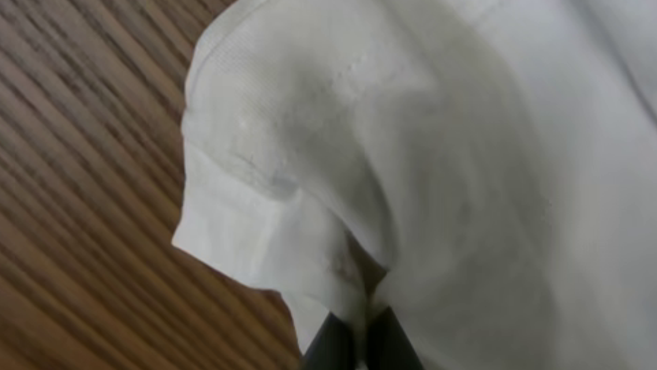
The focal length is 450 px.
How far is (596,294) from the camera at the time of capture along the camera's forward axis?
0.406ft

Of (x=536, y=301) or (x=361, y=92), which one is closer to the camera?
(x=361, y=92)

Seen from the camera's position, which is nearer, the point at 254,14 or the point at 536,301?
the point at 254,14

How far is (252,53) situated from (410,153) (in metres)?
0.045

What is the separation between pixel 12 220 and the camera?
0.452 ft

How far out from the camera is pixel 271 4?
10.2cm

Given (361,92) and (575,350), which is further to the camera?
(575,350)

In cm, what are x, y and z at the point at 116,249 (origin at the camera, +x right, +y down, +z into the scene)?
(-6.4, 1.9, 14.0)

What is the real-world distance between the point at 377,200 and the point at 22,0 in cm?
9.9

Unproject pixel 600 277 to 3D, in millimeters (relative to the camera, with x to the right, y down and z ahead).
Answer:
(78, 27, 122)

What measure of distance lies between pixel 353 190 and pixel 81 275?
0.306 ft

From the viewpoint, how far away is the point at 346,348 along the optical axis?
0.250ft

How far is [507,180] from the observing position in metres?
0.113

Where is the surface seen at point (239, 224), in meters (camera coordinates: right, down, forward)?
(-0.024, 0.011, 0.125)

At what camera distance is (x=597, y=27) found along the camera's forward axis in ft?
0.317

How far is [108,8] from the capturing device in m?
0.109

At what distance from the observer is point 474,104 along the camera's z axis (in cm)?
10.6

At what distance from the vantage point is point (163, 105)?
4.68 inches

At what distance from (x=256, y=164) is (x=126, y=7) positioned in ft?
0.160

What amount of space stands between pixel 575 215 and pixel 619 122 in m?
0.027

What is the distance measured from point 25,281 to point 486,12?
0.157 m
